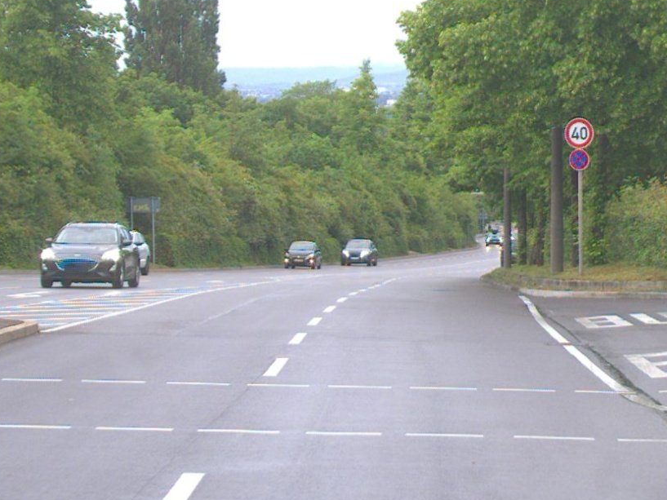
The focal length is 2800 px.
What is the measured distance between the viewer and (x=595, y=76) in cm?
5648

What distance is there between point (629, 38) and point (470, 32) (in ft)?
10.7

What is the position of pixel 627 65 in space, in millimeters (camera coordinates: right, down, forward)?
(6009, -3746, 57120)

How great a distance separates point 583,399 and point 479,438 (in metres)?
3.92

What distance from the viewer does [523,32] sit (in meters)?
57.6

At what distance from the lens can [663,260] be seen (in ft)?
178

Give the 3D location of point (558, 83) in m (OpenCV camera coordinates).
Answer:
(4.65, -3.42, 57.67)

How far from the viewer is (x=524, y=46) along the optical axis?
5738 centimetres

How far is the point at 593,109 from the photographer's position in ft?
190

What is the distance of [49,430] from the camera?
18693mm

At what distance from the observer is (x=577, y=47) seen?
57.4 meters

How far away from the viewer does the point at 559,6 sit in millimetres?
58343

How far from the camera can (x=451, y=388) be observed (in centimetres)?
2387

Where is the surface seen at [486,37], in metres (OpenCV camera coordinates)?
(3.16, -4.33, 57.52)
